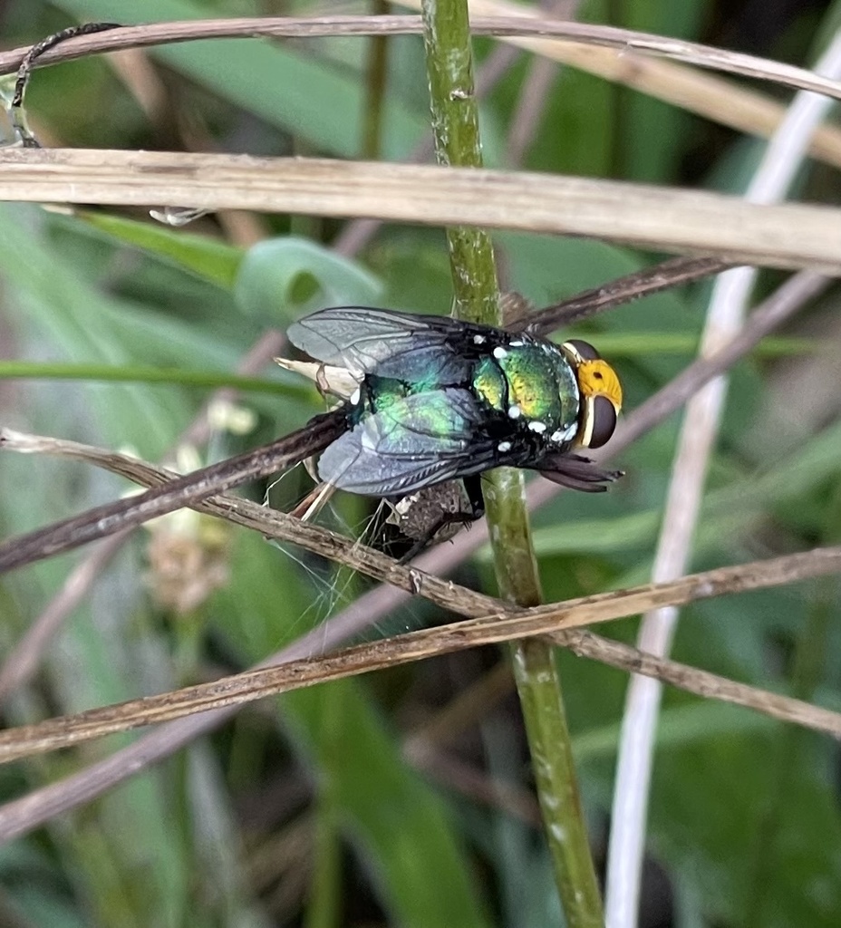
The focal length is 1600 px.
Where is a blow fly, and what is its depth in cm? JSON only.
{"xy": [455, 403], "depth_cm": 5.6}
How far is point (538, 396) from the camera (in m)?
0.057
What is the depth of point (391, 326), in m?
0.059
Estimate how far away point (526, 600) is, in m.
0.051
